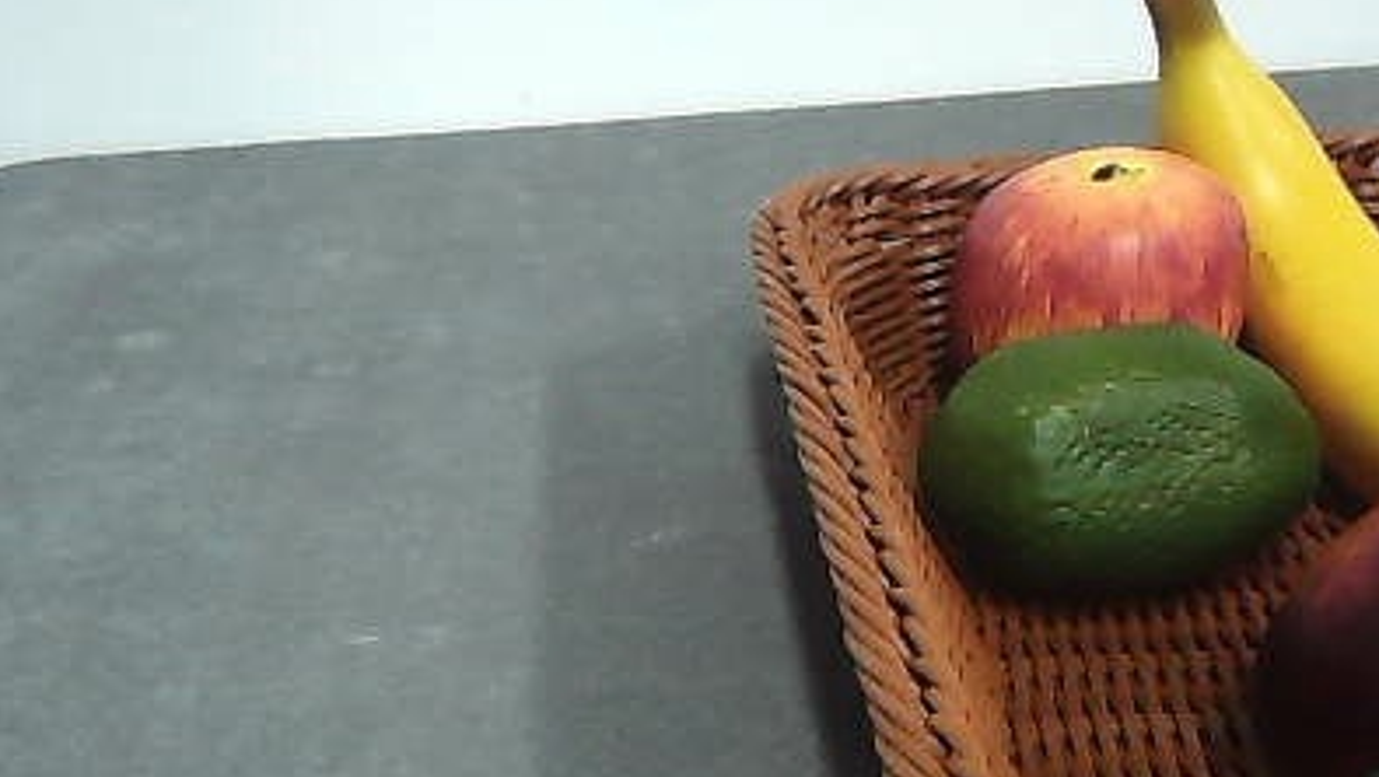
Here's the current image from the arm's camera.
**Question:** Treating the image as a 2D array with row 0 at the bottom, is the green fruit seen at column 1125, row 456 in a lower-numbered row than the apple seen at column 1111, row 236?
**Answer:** yes

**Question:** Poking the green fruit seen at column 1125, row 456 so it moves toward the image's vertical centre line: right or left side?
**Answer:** right

